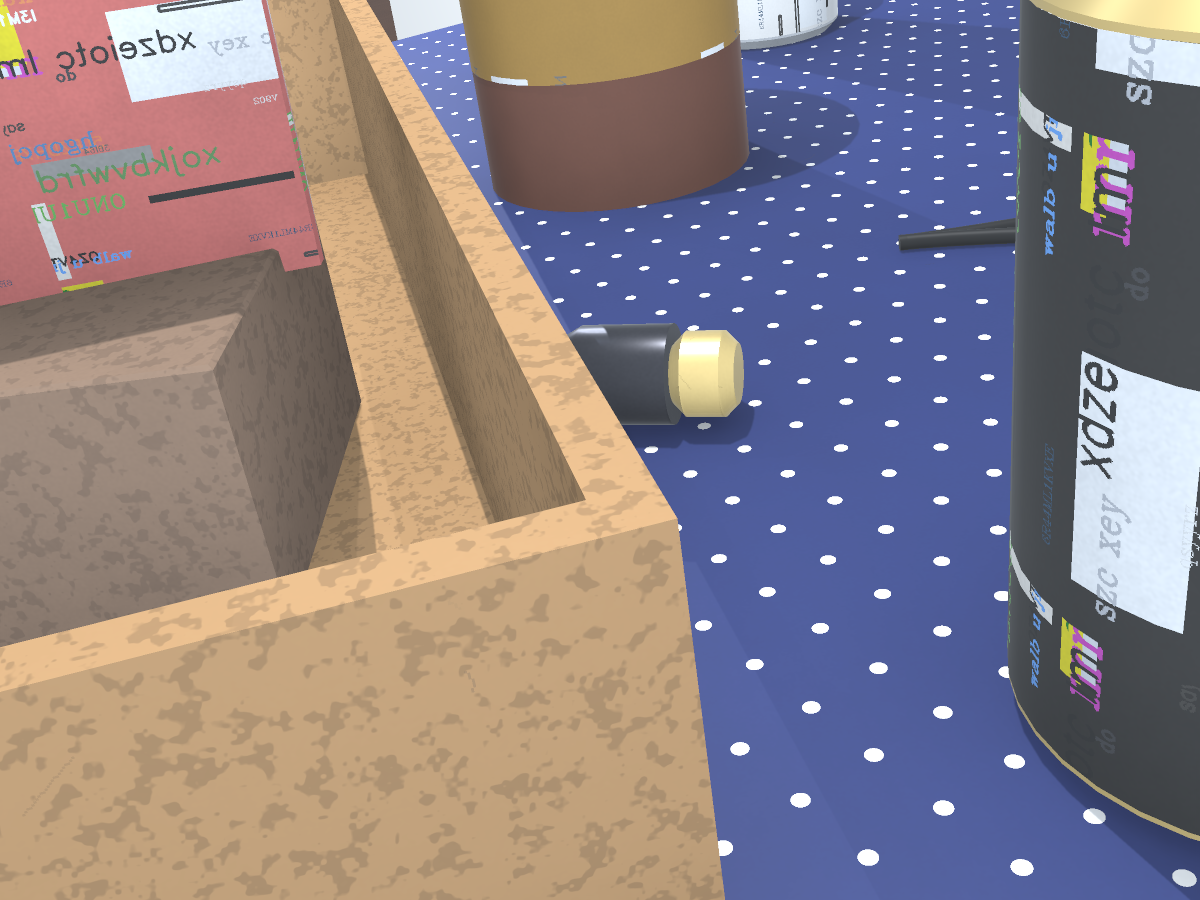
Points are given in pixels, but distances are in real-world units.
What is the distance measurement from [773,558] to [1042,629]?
0.070m

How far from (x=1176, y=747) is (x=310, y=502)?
0.163 m

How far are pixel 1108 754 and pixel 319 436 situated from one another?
16.5 centimetres

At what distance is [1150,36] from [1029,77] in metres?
0.023

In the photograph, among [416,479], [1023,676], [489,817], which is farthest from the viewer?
[416,479]

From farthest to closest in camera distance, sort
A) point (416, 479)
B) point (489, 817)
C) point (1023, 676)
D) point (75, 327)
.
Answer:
1. point (416, 479)
2. point (75, 327)
3. point (1023, 676)
4. point (489, 817)

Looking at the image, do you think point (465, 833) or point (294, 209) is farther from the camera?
point (294, 209)

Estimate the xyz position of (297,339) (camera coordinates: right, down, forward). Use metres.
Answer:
(-0.061, -0.022, 0.269)

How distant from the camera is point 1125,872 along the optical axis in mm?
175

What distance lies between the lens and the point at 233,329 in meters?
0.230

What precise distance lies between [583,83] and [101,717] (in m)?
0.314

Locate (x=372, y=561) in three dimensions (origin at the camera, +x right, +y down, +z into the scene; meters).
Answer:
(-0.021, 0.010, 0.125)

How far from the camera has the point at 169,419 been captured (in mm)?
221

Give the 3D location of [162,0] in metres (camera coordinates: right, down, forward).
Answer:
(-0.075, -0.077, 0.229)

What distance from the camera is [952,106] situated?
0.465 m

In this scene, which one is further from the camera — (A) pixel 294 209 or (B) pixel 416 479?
(B) pixel 416 479

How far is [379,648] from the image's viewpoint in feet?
0.402

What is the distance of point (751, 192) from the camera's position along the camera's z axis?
417 millimetres

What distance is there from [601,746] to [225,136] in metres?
0.157

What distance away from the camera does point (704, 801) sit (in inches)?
5.57

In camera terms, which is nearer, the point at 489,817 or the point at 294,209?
the point at 489,817

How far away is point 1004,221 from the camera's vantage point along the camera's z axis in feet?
1.177

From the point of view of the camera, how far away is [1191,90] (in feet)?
0.429
